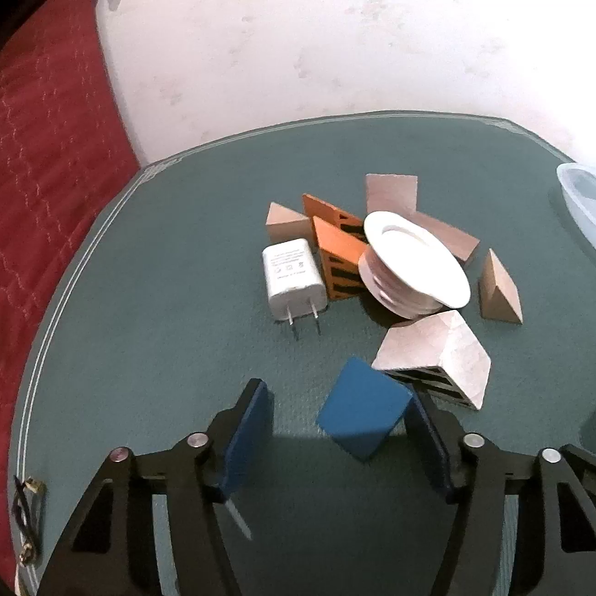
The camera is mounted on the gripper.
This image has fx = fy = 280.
If the white dish near (413, 266) gets towed away from the middle of the image, which side goes last, right or left?
Left
In image coordinates where y increases downward, which object has the bigger y value: the white charger plug near (293, 279) or the blue block near (361, 419)?
The blue block
If you kept only the pixel columns with index below width / 2, would the part of the white dish near (413, 266) still be visible?
No
After rotating the image 180 degrees, does the white charger plug near (293, 279) appear to the left of the pale striped wedge near (434, 362)?
No
